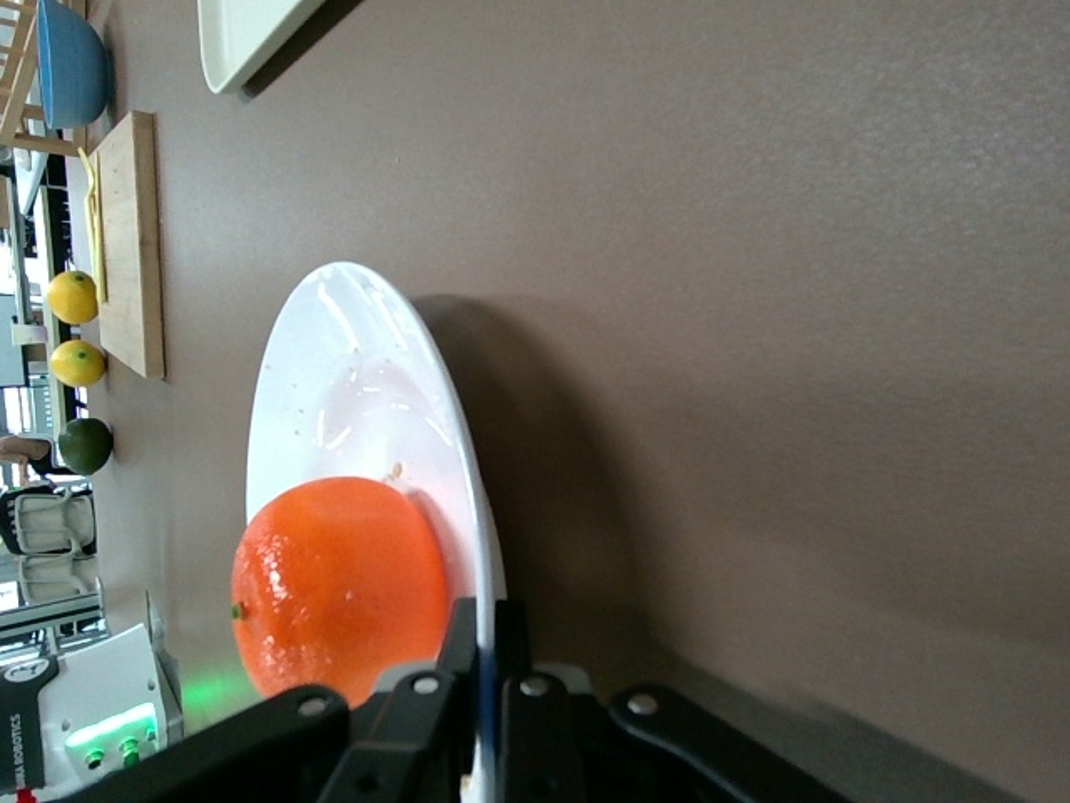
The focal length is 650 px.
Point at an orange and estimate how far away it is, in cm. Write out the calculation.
Pixel: (340, 593)
Endpoints: (233, 591), (447, 591)
Apparent span = 447 - 233 = 214 px
True span: about 6.0 cm
Distance from the camera = focal length * true span / apparent span = 650 * 6.0 / 214 = 18.2 cm
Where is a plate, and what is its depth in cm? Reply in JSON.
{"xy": [243, 32], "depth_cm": 35.5}
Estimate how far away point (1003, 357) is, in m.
0.103
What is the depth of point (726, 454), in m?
0.143
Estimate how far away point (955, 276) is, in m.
0.107
